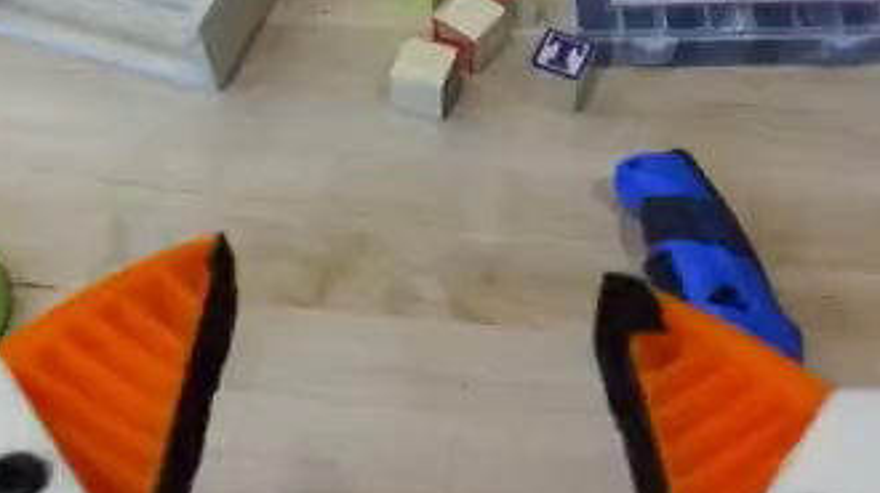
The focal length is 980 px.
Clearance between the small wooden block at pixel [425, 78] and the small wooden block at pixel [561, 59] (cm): 3.8 centimeters
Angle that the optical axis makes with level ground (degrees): 62 degrees
